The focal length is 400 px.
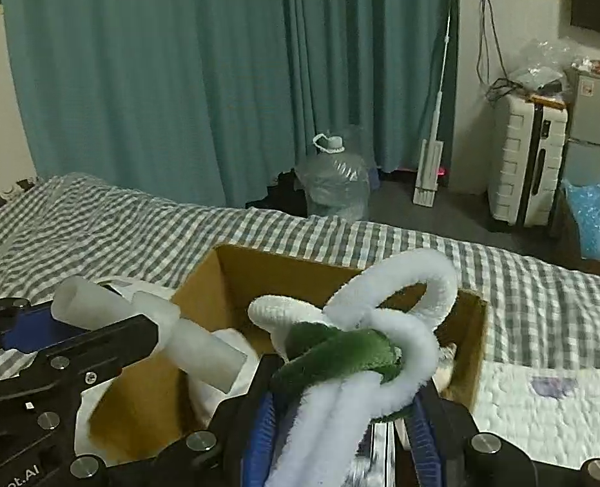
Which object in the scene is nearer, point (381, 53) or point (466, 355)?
point (466, 355)

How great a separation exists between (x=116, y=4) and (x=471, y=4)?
4.902 feet

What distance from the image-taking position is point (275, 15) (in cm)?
176.8

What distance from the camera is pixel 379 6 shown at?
164.6cm

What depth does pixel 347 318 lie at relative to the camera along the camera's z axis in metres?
0.111

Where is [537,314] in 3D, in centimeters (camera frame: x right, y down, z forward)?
(24.4, 7.1, 35.4)

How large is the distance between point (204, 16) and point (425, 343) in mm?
1622

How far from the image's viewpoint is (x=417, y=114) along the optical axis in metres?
1.901

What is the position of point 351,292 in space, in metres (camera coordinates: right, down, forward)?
(0.015, 0.014, 0.111)

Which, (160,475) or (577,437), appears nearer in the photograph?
(160,475)

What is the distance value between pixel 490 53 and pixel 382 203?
94.2 cm

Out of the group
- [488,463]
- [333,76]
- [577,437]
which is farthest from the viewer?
[333,76]

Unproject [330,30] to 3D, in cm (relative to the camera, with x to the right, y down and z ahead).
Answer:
(13.1, -108.0, 180.8)

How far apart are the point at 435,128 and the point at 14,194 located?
1.823 m

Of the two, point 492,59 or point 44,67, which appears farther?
point 492,59

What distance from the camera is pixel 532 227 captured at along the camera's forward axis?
156.3 centimetres

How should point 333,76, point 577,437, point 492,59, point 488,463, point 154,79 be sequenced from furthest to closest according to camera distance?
point 333,76
point 492,59
point 154,79
point 577,437
point 488,463

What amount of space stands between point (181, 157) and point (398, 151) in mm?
1152

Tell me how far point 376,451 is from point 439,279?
0.136 metres

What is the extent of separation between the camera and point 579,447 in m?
0.229

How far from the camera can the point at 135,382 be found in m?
0.243

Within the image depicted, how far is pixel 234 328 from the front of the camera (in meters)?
0.358

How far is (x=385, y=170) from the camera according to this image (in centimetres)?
209.0
